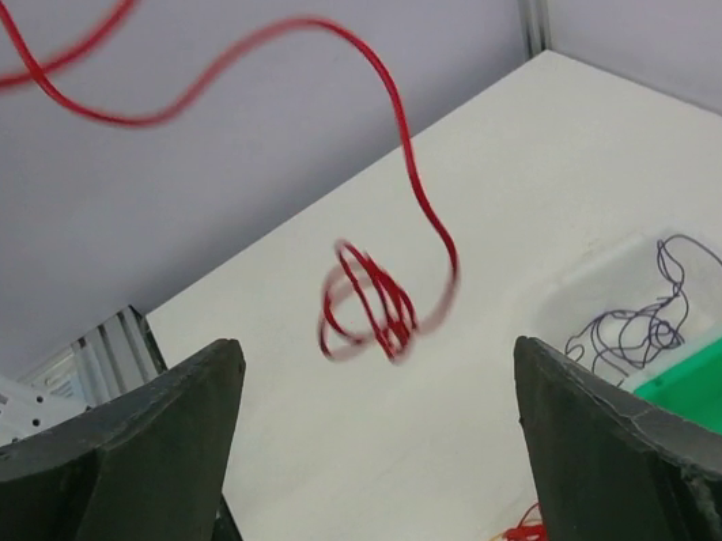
point (211, 438) camera range:
12.1cm
larger camera distance point (301, 49) or point (178, 461):
Point (301, 49)
point (457, 68) camera depth:
88.6cm
camera range to point (186, 207):
77.7cm
depth offset point (250, 439) relative to point (220, 449):
47.3cm
